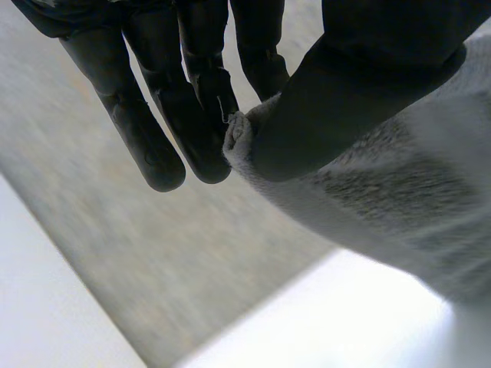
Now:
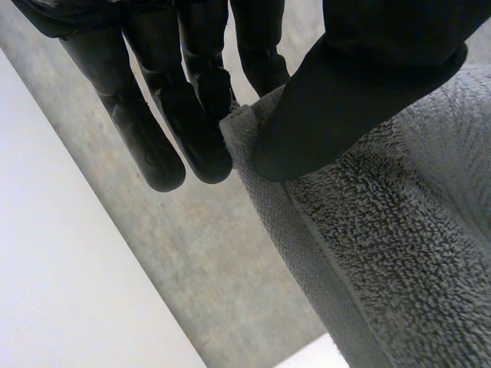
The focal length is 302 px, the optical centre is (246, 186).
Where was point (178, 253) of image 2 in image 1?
[94, 219]
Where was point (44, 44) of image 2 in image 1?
out of view
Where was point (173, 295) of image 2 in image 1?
[89, 268]
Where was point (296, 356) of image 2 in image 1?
[234, 328]
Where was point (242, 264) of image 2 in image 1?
[171, 228]
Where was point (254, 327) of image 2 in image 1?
[187, 299]
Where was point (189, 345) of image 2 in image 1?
[110, 324]
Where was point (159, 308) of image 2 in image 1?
[71, 283]
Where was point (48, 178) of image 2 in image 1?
out of view
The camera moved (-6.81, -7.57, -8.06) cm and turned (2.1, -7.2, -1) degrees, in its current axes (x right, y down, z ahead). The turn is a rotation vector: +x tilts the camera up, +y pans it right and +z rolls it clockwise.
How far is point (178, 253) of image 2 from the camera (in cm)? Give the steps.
In image 1: (94, 219)
Lens distortion: small
With the camera's turn undone = (94, 219) rotated by (-2.1, 7.2, 1) degrees = (138, 226)
Disparity in x = 138 - 178 = -40 px
Pixels from centre = 138 - 246 = -108 px
Depth = (focal length × move right - pixels from centre × move ahead) / disparity = (302 × (-6.81) - (-108) × (-8.06)) / (-40) = (-2056.62 - 870.48) / (-40) = -2927.1 / (-40) = 73.2 cm
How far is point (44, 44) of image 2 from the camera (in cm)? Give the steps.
In image 1: out of view, so can't triangulate
Estimated depth ≈ 72.7 cm
